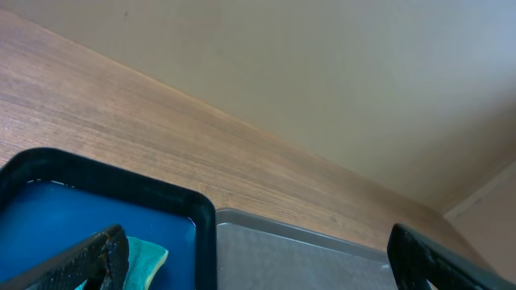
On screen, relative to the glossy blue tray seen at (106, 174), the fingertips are lower.
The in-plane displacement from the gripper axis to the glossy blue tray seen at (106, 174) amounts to 154 millimetres left and 69 millimetres down.
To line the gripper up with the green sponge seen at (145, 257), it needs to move 93 millimetres left.
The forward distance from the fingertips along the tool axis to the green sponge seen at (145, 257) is 83 millimetres.
